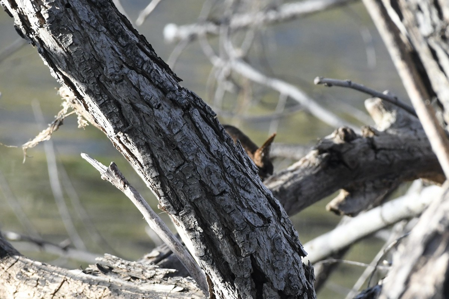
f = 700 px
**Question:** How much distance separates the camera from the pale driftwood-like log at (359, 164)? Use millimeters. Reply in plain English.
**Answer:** Along the camera's viewing axis, the pale driftwood-like log at (359, 164) is 846 millimeters out.

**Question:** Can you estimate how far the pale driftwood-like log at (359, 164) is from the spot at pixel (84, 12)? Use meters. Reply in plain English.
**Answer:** Straight-line distance, the spot at pixel (84, 12) to the pale driftwood-like log at (359, 164): 0.415 meters.

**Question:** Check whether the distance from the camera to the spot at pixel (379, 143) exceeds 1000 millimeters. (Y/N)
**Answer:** N.

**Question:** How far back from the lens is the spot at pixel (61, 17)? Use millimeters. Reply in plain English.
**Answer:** The spot at pixel (61, 17) sits 561 millimeters from the camera.

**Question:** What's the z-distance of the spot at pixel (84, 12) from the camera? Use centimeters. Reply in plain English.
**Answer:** From the lens, the spot at pixel (84, 12) is about 56.8 centimeters away.

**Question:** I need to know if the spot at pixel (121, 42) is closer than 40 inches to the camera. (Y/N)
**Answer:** Y.

